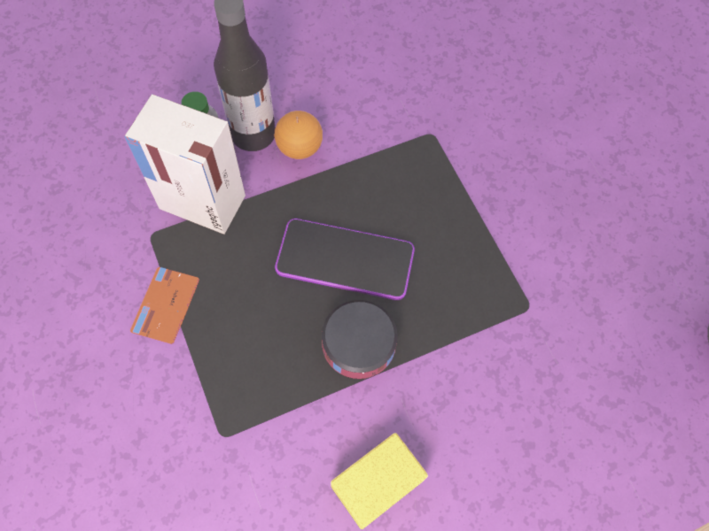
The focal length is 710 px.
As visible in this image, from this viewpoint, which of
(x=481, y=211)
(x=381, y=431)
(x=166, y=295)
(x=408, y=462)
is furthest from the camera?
(x=481, y=211)

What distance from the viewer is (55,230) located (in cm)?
86.9

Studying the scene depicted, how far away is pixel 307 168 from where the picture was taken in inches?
35.93

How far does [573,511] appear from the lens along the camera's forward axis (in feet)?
2.465

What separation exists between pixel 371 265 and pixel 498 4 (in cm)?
46.2

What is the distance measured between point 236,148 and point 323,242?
0.600 feet

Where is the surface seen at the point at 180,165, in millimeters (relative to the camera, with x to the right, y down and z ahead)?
(-183, -105, 743)

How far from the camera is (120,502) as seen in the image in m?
0.744

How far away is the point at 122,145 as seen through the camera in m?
0.920

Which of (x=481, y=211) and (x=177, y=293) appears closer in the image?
(x=177, y=293)

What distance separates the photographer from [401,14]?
1.019 meters

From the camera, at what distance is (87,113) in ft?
3.079

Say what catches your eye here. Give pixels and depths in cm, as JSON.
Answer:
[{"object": "can", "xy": [359, 339], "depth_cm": 78.3}, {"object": "phone", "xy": [345, 258], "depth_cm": 85.1}, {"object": "sponge", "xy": [378, 480], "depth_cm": 72.0}, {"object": "box", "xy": [187, 162], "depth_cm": 72.9}]

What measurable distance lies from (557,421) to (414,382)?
16.5 cm

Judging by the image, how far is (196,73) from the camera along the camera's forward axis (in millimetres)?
969

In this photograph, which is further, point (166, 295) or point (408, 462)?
point (166, 295)

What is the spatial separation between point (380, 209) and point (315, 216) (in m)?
0.083

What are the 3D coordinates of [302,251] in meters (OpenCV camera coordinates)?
(-0.063, -0.017, 0.853)
